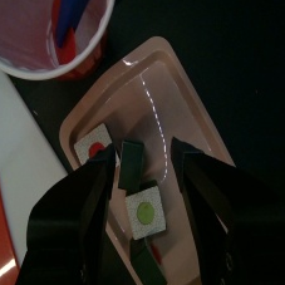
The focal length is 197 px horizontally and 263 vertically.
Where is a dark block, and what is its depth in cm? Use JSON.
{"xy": [133, 163], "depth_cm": 19.4}
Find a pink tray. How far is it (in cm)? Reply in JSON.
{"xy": [162, 80], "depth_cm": 22.0}
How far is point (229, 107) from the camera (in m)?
0.23
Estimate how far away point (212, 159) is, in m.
0.10
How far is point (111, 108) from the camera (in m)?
0.22
